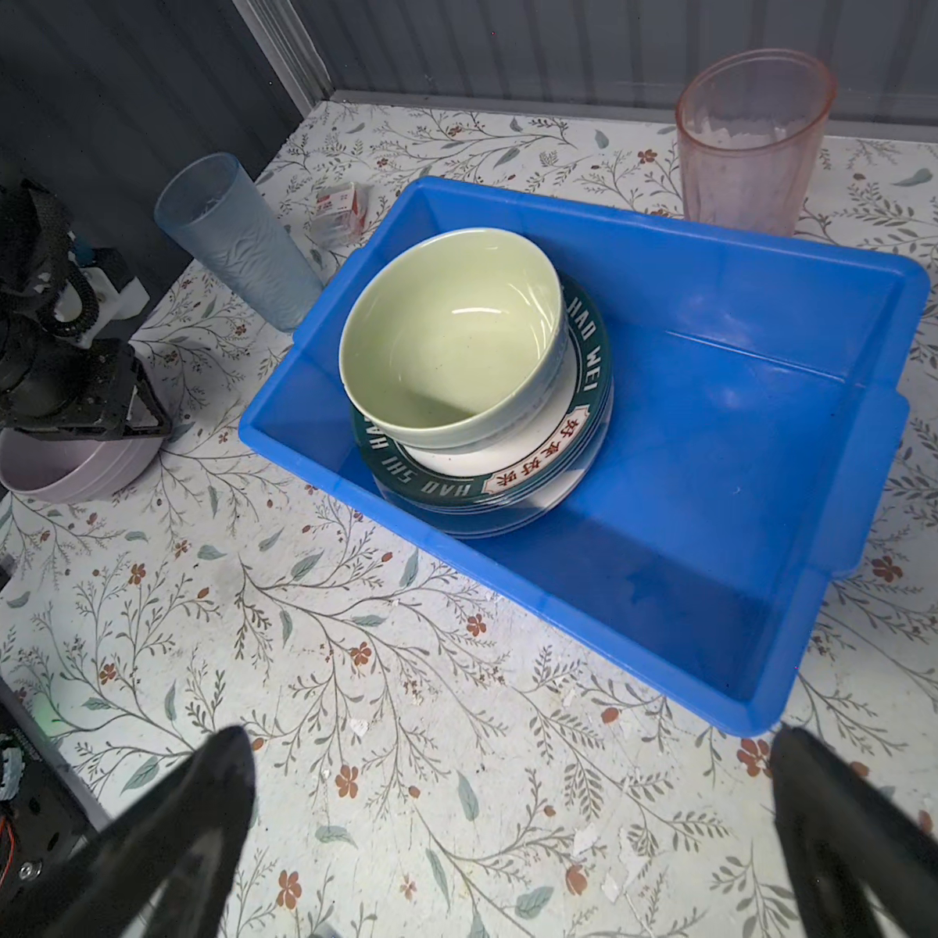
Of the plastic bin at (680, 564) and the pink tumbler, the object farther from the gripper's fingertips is the pink tumbler.
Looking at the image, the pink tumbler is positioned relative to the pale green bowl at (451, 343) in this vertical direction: up.
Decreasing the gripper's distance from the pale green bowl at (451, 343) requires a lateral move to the left.
